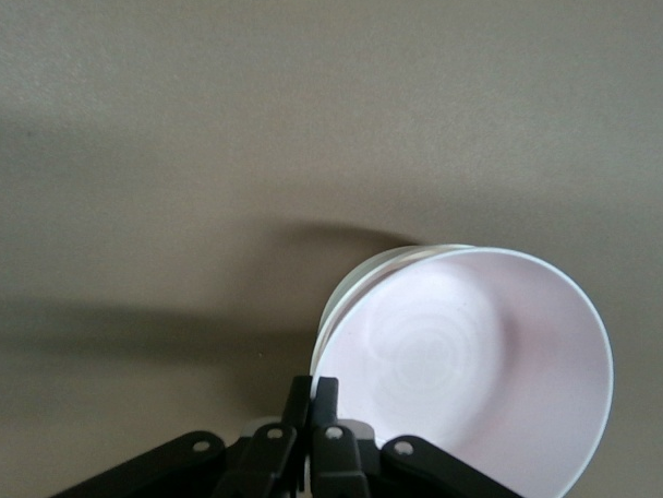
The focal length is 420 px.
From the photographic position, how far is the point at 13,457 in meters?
0.208

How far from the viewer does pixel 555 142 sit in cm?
22.2

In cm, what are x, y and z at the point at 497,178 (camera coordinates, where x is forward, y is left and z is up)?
(22.1, -8.8, 3.7)

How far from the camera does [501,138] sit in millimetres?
216

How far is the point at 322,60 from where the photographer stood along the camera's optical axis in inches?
7.59

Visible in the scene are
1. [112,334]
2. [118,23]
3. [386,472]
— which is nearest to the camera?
[386,472]

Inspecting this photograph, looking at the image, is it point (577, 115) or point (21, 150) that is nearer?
point (21, 150)

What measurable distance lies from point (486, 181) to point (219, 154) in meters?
0.135

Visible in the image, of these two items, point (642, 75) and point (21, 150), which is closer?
point (21, 150)

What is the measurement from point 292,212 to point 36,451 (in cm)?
17.4

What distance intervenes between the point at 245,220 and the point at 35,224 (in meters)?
0.090

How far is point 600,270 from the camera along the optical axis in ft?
0.802

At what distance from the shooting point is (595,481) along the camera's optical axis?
0.277m

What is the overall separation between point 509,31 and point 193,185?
0.169 m

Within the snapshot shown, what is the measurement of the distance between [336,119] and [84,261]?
133 mm

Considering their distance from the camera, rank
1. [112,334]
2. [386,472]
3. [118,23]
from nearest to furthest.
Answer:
[386,472], [118,23], [112,334]

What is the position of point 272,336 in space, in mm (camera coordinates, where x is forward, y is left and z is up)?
(218, 31, -45)

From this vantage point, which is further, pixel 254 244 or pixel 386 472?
pixel 254 244

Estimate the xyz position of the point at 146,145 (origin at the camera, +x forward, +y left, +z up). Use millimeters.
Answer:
(187, 81, 45)

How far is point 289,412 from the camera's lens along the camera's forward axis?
5.32 inches

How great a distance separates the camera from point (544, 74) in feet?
0.697

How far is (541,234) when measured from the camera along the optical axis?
0.760 ft

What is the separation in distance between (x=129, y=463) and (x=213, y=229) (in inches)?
4.52
